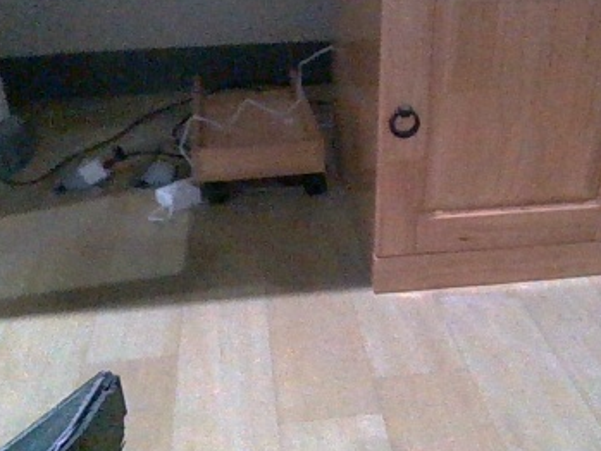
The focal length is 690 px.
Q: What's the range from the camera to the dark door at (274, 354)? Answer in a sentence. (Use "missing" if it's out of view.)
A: missing
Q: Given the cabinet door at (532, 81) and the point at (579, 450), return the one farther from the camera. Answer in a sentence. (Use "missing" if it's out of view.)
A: The farther one is the cabinet door at (532, 81).
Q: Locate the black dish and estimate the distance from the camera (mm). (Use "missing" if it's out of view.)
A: missing
